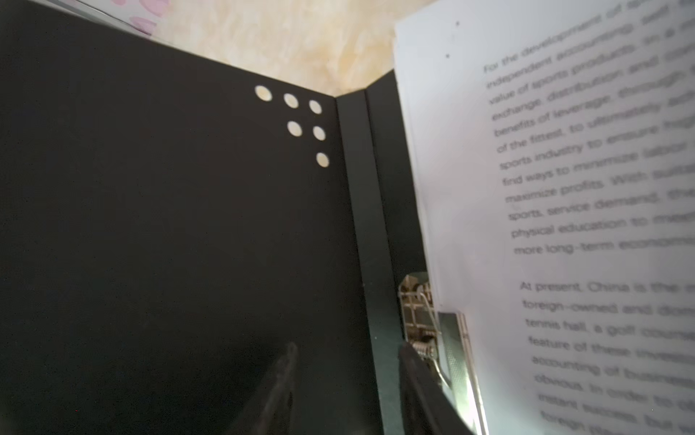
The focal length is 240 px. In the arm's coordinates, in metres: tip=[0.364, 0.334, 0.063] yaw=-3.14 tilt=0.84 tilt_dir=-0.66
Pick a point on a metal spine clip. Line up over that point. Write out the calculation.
Metal spine clip: at (424, 320)
Where the gripper would land: (401, 320)
Gap right in the picture ≈ 0.013 m
Gap up in the picture ≈ 0.003 m
Picture right, in the arm's axes = (cos(yaw), sin(yaw)) = (cos(-3.14), sin(-3.14)) = (-1.000, -0.002)
Picture up, in the arm's axes = (-sin(yaw), cos(yaw)) = (0.002, -1.000)
Move = gap right * picture right + gap up * picture up = 0.013 * (-1.000, -0.002) + 0.003 * (0.002, -1.000) = (-0.013, -0.003) m
Goal = tip + move = (0.364, 0.334) + (-0.013, -0.003) = (0.351, 0.331) m
Distance to move = sqrt((-0.013)^2 + (-0.003)^2) = 0.013 m
Lined up already (within 0.02 m)? 0.013 < 0.02, so yes
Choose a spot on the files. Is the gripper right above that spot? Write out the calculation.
Files: at (564, 189)
Where the gripper would land: (401, 320)
Gap right in the picture ≈ 0.065 m
Gap up in the picture ≈ 0.061 m
Picture right, in the arm's axes = (cos(yaw), sin(yaw)) = (cos(-3.14), sin(-3.14)) = (-1.000, -0.002)
Picture up, in the arm's axes = (-sin(yaw), cos(yaw)) = (0.002, -1.000)
Move = gap right * picture right + gap up * picture up = 0.065 * (-1.000, -0.002) + 0.061 * (0.002, -1.000) = (-0.065, -0.061) m
Goal = tip + move = (0.364, 0.334) + (-0.065, -0.061) = (0.299, 0.273) m
Distance to move = sqrt((-0.065)^2 + (-0.061)^2) = 0.089 m
Lined up (within 0.02 m)? 0.089 >= 0.02, so no
